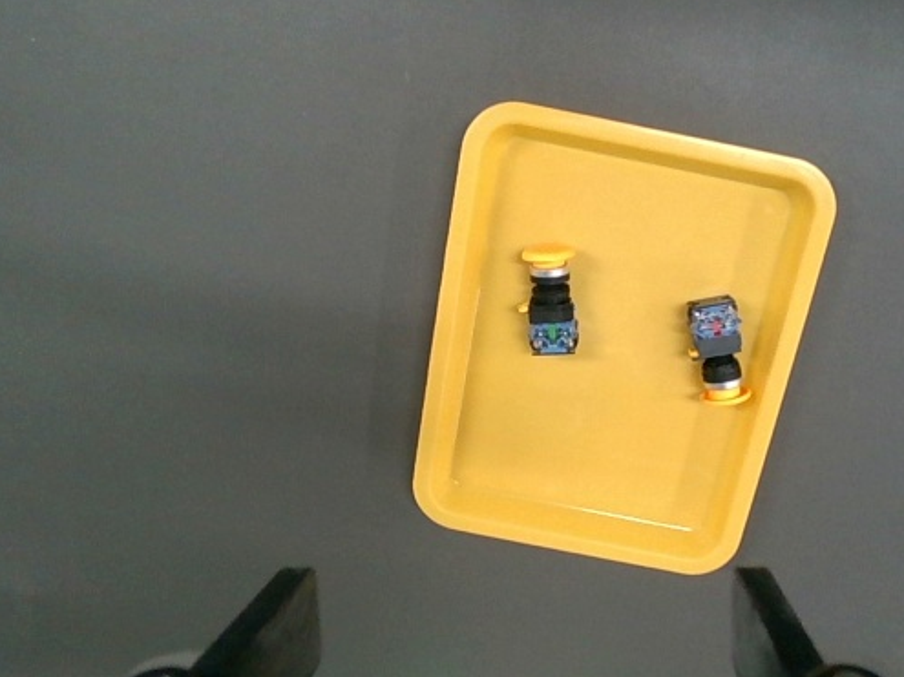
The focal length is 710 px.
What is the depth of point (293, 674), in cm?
13.7
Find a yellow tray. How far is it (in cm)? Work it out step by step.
Position in the image: (592, 451)
Edges: (574, 552), (658, 132)
Size in pixels = sqrt((658 - 574)**2 + (552 - 132)**2) = 428 px
Real size ~ 33.2 cm
Depth = focal length * real size / size in pixels = 710 * 33.2 / 428 = 55.1 cm
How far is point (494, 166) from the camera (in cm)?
51.1
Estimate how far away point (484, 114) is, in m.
0.48
